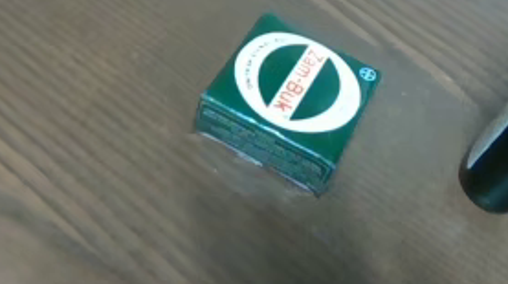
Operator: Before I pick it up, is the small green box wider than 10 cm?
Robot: nope
